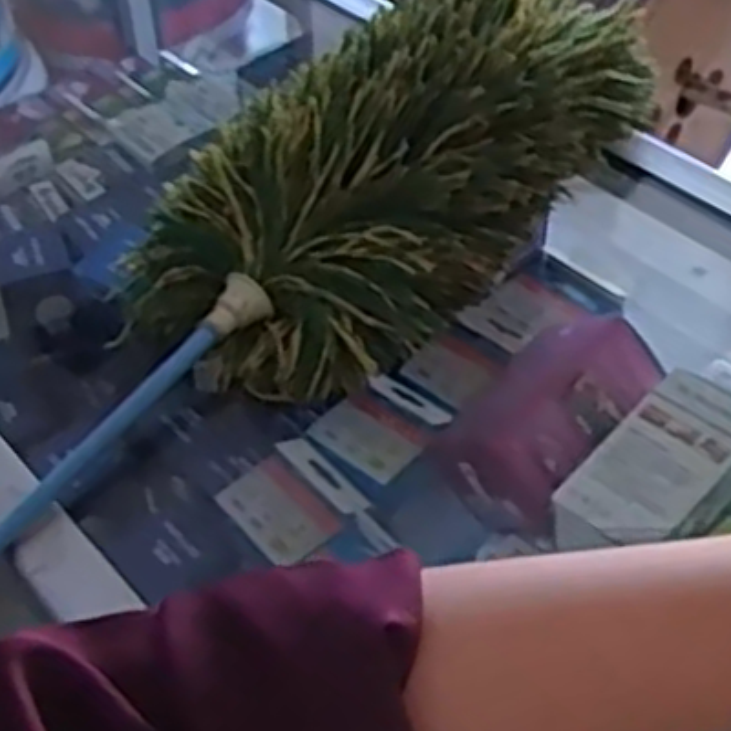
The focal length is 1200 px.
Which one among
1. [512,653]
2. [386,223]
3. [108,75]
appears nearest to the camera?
[512,653]

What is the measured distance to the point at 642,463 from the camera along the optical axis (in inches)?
22.85

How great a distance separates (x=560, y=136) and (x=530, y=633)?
1.076ft

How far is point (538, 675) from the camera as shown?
289mm

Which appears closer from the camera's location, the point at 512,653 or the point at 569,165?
the point at 512,653

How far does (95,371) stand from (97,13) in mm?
723

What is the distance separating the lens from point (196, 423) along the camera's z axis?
0.720 meters

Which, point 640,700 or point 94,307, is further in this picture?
point 94,307

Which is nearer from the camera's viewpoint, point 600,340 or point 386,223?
point 386,223

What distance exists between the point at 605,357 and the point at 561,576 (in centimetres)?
35.1

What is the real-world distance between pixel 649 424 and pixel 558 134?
0.146 m

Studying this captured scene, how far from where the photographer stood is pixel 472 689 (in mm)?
290

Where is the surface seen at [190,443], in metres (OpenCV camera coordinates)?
(-0.105, 0.047, 0.721)

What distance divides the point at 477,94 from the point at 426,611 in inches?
12.15

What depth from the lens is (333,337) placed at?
522mm

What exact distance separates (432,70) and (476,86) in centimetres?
2.2

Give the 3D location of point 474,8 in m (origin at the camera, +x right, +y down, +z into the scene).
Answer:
(0.052, -0.171, 0.570)

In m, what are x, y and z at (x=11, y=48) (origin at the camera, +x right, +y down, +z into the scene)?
(-0.384, -0.344, 1.259)

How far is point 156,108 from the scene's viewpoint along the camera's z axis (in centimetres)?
79.8

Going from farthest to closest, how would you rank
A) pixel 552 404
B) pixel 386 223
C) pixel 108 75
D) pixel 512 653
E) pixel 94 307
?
pixel 108 75
pixel 94 307
pixel 552 404
pixel 386 223
pixel 512 653

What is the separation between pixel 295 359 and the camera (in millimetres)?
515

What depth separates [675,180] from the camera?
2.083 ft

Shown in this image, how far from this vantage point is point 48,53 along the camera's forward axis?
4.297ft
